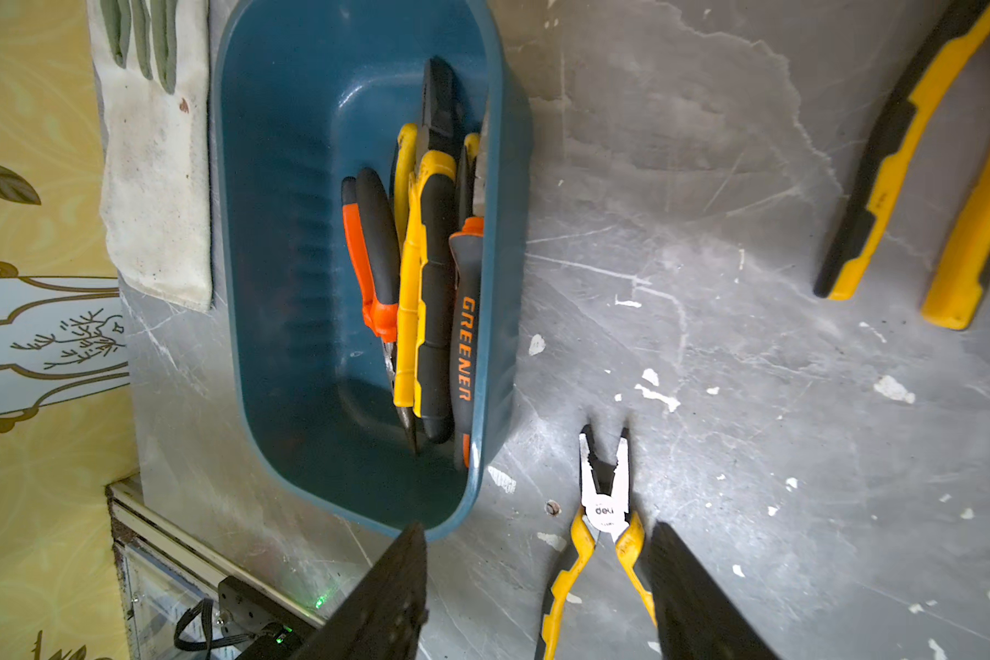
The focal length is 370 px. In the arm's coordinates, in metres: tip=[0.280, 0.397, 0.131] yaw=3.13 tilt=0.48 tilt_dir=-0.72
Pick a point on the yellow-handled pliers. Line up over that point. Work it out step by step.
Yellow-handled pliers: pixel (604, 514)
Where the gripper would land: (613, 395)
Gap right in the image ≈ -0.003 m
Gap up in the image ≈ -0.068 m
Image right, in the arm's axes = (cos(yaw), sin(yaw)) = (cos(3.13), sin(3.13)) = (-1.000, 0.012)
Image up, in the arm's axes = (-sin(yaw), cos(yaw)) = (-0.012, -1.000)
Move = gap right × image right + gap up × image up = -0.003 × (-1.000, 0.012) + (-0.068) × (-0.012, -1.000) = (0.004, 0.068) m
New position = tip + move = (0.280, 0.397) + (0.004, 0.068) = (0.284, 0.465) m
Distance to move = √(0.004² + 0.068²) = 0.068 m
Lined up to begin with (within 0.02 m)? 0.068 ≥ 0.02, so no
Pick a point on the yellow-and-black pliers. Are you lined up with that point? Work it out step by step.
Yellow-and-black pliers: pixel (916, 94)
Where the gripper would land: (613, 395)
Gap right in the image ≈ 0.107 m
Gap up in the image ≈ 0.124 m
Image right, in the arm's axes = (cos(yaw), sin(yaw)) = (cos(3.13), sin(3.13)) = (-1.000, 0.012)
Image up, in the arm's axes = (-sin(yaw), cos(yaw)) = (-0.012, -1.000)
Move = gap right × image right + gap up × image up = 0.107 × (-1.000, 0.012) + 0.124 × (-0.012, -1.000) = (-0.108, -0.123) m
New position = tip + move = (0.280, 0.397) + (-0.108, -0.123) = (0.172, 0.274) m
Distance to move = √((-0.108)² + (-0.123)²) = 0.164 m
Lined up (within 0.02 m)? 0.164 ≥ 0.02, so no
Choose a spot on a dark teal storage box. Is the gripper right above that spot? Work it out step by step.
Dark teal storage box: pixel (318, 74)
Where the gripper would land: (613, 395)
Gap right in the image ≈ -0.165 m
Gap up in the image ≈ 0.166 m
Image right, in the arm's axes = (cos(yaw), sin(yaw)) = (cos(3.13), sin(3.13)) = (-1.000, 0.012)
Image up, in the arm's axes = (-sin(yaw), cos(yaw)) = (-0.012, -1.000)
Move = gap right × image right + gap up × image up = -0.165 × (-1.000, 0.012) + 0.166 × (-0.012, -1.000) = (0.163, -0.168) m
New position = tip + move = (0.280, 0.397) + (0.163, -0.168) = (0.443, 0.229) m
Distance to move = √(0.163² + (-0.168)²) = 0.234 m
Lined up (within 0.02 m)? 0.234 ≥ 0.02, so no
